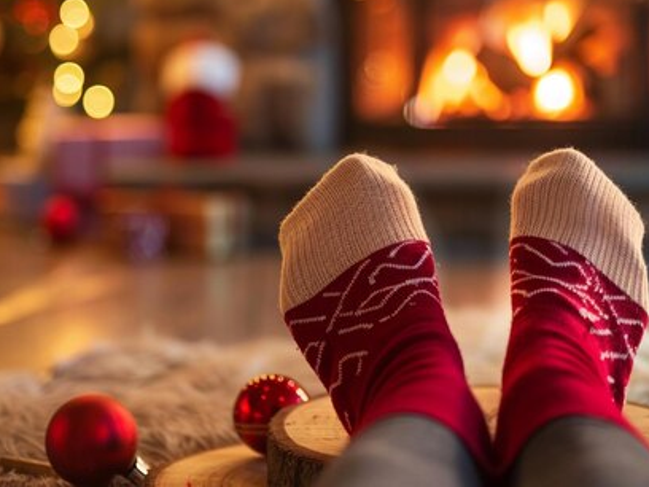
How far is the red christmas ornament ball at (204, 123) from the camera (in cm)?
352.7
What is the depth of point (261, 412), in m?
1.375
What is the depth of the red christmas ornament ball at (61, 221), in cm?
350.8
